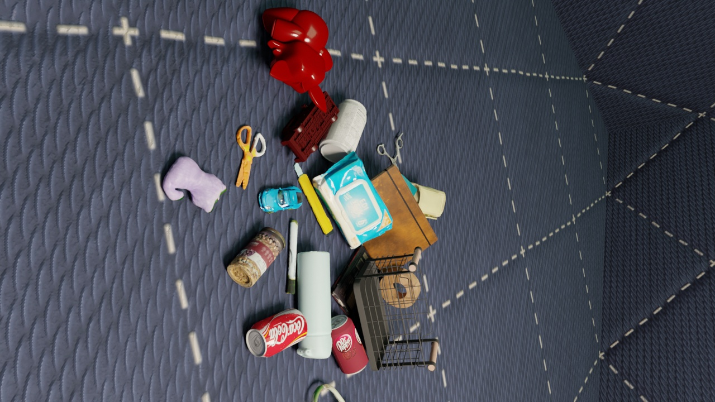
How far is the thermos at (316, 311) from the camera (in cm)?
100.9
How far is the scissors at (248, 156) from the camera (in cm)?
96.7
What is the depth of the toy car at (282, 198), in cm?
100.5
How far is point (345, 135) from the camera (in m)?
1.103
